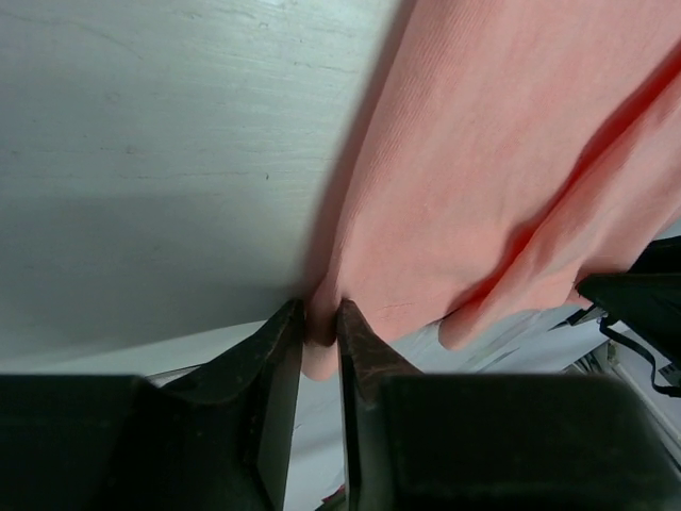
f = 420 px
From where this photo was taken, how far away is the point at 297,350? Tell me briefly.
Roughly 13.1 centimetres from the viewpoint.
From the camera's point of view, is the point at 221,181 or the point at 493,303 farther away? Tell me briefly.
The point at 493,303, it's more distant.
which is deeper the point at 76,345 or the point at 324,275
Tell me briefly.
My answer is the point at 324,275.
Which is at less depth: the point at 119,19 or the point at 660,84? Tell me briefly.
The nearer one is the point at 119,19.
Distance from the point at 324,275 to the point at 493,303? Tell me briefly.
10.3 centimetres or so.
